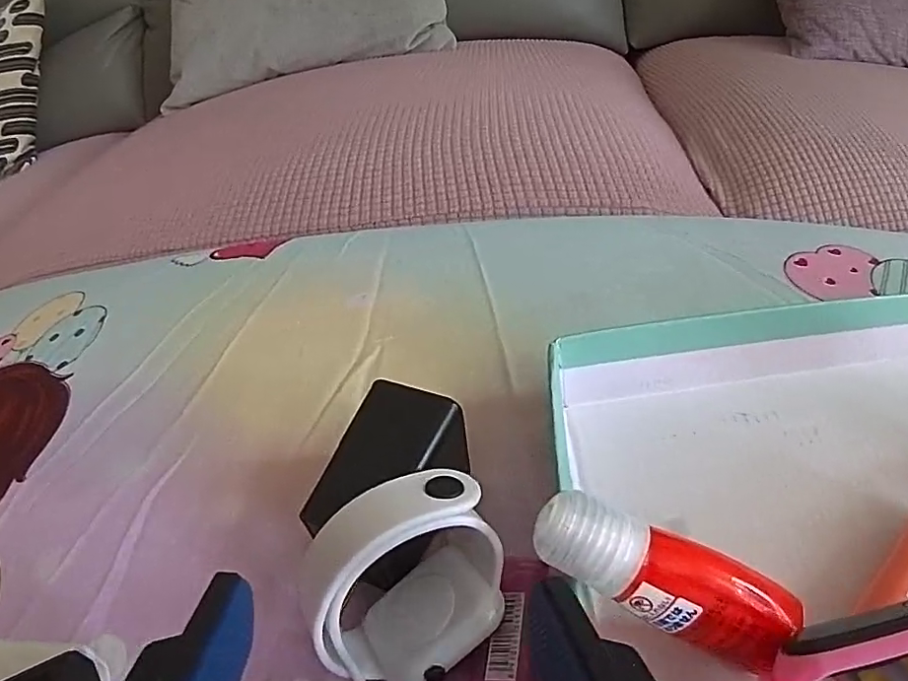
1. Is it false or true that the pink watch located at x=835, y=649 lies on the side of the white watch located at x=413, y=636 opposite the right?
false
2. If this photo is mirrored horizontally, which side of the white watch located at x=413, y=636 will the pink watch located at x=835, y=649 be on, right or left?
left
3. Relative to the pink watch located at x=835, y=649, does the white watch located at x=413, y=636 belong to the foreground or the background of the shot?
the background
